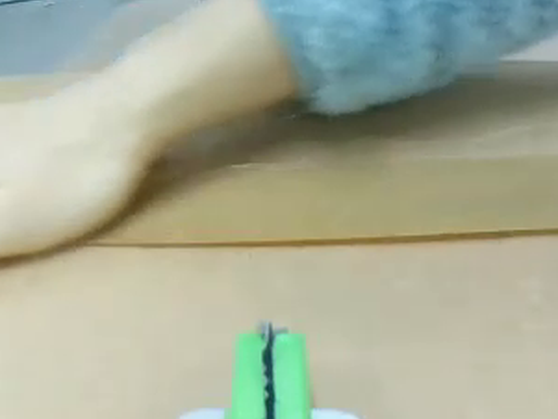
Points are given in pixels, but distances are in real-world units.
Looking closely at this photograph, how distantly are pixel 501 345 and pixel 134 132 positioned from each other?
0.460ft

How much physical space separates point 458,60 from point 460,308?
0.097 meters

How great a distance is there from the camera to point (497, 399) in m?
0.158

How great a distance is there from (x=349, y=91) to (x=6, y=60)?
3243 millimetres

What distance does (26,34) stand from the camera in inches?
133.36

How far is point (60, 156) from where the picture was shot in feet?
0.723

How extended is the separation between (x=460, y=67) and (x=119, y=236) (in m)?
0.140

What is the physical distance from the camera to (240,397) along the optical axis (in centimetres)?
12.4

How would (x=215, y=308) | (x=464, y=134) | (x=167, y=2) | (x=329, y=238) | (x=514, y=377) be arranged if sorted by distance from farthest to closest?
1. (x=167, y=2)
2. (x=464, y=134)
3. (x=329, y=238)
4. (x=215, y=308)
5. (x=514, y=377)

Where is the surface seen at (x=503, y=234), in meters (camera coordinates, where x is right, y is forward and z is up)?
(0.075, 0.211, -0.009)

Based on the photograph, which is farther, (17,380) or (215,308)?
(215,308)

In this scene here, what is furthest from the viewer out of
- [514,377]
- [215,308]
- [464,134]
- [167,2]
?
[167,2]

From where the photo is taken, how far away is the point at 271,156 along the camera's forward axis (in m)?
0.264

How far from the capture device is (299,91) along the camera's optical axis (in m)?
0.239

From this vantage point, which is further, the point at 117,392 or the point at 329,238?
the point at 329,238

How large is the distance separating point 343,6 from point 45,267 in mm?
134

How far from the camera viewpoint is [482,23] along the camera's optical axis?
222 mm

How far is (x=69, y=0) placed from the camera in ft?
12.481

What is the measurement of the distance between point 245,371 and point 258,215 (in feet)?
0.340

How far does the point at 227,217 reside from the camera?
230 millimetres

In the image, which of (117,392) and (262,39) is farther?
(262,39)

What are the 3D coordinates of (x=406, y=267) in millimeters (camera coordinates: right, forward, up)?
(40, 203, -18)

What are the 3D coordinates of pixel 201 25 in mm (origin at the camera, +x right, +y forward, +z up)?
(-27, 229, 66)
